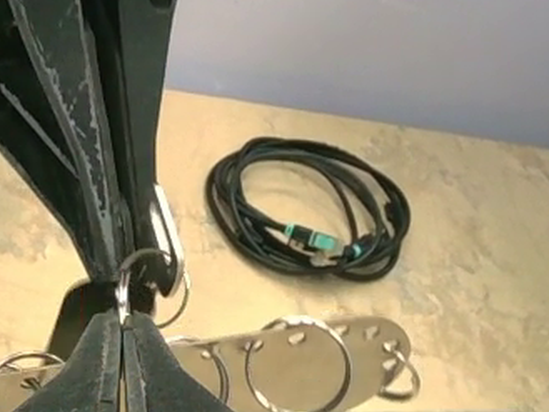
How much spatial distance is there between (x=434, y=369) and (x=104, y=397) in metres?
0.509

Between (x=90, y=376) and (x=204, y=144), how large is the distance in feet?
1.953

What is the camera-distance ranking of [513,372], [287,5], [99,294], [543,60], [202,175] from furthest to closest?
[543,60], [287,5], [202,175], [513,372], [99,294]

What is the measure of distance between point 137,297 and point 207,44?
0.581 metres

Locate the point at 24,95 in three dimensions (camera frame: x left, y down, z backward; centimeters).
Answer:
(7.0, -3.1, -19.4)

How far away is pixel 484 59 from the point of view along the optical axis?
81.6 cm

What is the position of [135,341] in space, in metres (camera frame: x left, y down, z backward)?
(0.022, 0.022, -0.116)

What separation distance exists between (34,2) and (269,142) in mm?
534

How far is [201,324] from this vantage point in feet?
1.724

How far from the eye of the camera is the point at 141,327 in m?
0.123

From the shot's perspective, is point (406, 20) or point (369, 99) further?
point (369, 99)

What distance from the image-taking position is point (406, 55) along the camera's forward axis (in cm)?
79.3

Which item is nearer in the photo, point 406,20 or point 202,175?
point 202,175

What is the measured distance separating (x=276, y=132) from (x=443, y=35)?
8.07 inches

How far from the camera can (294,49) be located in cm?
76.0

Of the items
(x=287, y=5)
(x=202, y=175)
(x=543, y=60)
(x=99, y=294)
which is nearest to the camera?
(x=99, y=294)

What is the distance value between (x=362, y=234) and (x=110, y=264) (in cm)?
48.9

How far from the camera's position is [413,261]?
0.658m

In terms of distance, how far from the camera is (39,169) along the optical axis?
198 mm

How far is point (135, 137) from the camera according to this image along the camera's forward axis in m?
0.181

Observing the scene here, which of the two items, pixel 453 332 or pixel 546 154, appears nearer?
pixel 453 332

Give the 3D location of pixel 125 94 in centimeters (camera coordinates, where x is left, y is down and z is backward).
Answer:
(3.7, -2.8, -17.8)

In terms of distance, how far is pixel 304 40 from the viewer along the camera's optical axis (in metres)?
0.757
